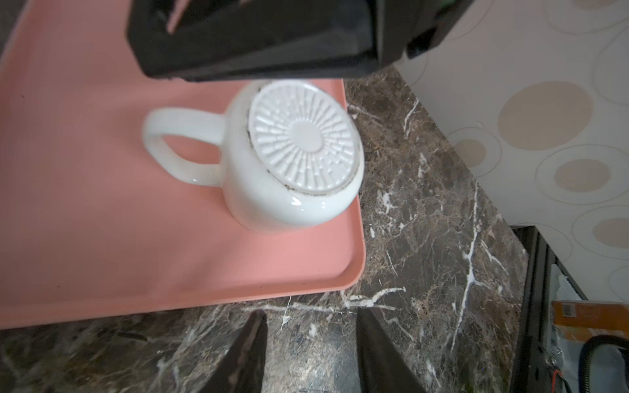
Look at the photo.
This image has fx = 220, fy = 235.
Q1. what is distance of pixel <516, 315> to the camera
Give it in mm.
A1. The camera is 320 millimetres from pixel <516, 315>.

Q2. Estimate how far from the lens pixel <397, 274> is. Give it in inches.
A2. I'd say 9.6 inches.

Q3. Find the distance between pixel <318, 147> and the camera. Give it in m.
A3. Approximately 0.133 metres.

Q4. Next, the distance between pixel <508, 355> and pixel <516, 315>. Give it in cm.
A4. It comes to 6.2 centimetres.

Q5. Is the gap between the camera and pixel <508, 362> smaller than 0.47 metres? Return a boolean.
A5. true

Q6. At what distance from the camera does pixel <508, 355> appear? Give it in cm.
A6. Looks like 28.7 centimetres.

